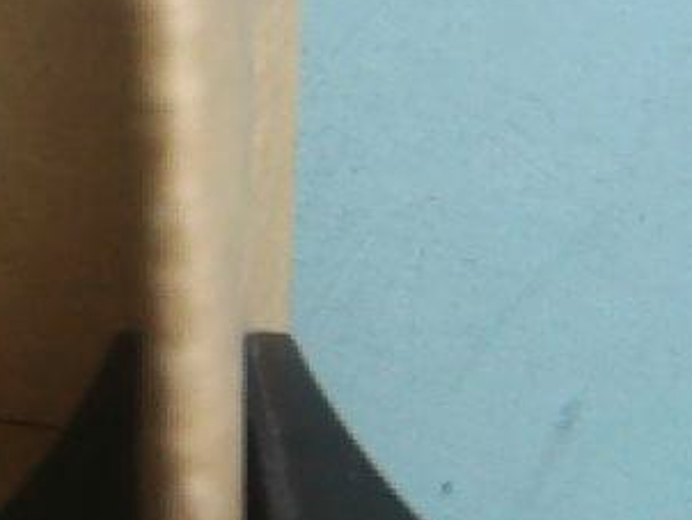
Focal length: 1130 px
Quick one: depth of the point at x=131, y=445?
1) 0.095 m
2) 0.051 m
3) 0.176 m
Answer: 1
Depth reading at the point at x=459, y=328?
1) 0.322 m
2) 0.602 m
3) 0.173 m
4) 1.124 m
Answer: 1
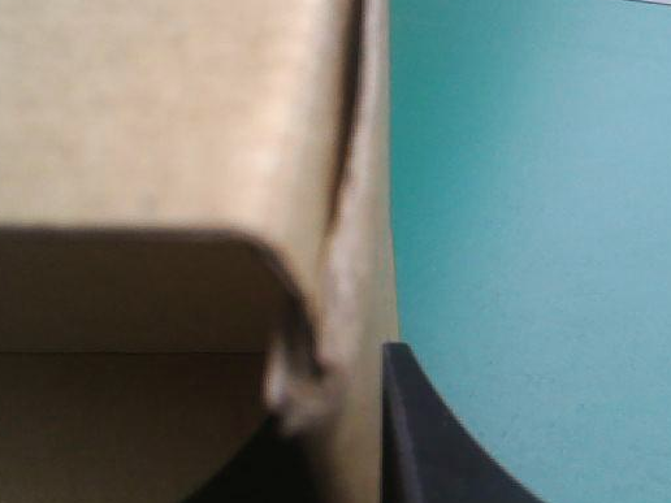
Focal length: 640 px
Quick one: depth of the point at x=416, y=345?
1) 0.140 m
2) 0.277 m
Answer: 2
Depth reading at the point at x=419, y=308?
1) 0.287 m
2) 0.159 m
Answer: 1
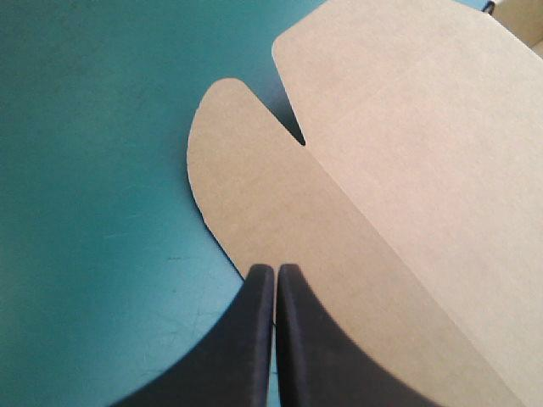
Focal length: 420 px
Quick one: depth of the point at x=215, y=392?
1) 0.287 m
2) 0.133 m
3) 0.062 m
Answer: 3
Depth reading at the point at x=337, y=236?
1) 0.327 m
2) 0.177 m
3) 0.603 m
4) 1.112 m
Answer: 1
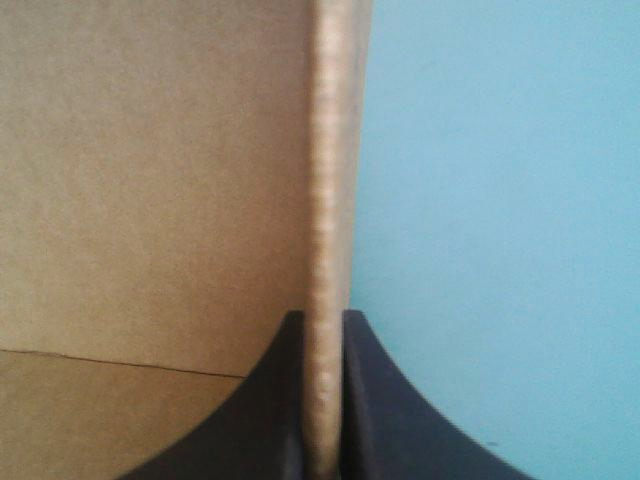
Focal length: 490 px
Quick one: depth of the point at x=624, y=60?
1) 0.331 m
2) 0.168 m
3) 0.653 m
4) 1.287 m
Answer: 1
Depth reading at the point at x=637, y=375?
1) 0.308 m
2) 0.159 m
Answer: 1
